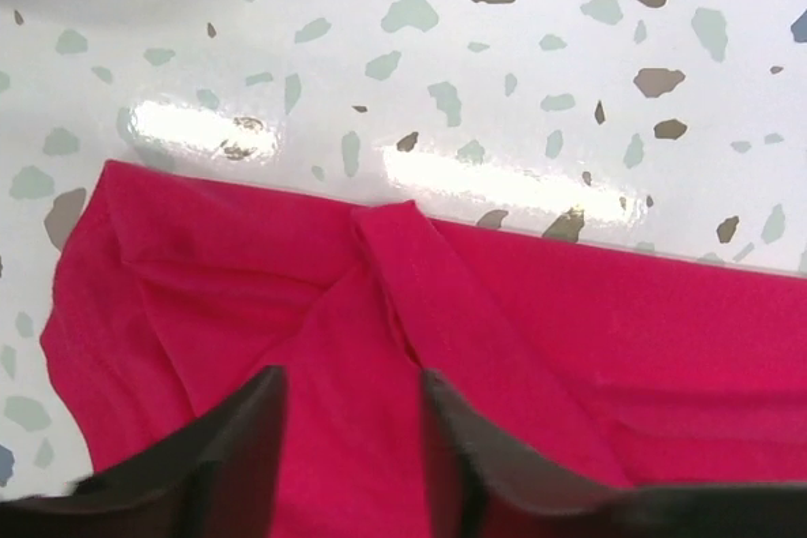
Determine whether the fabric located at (638, 368) is positioned to the right of the gripper in the frame.
Yes

How far ahead, along the approach direction, is the fabric located at (638, 368) from the gripper fingers? Tell me briefly.
Close to 4.8 cm.

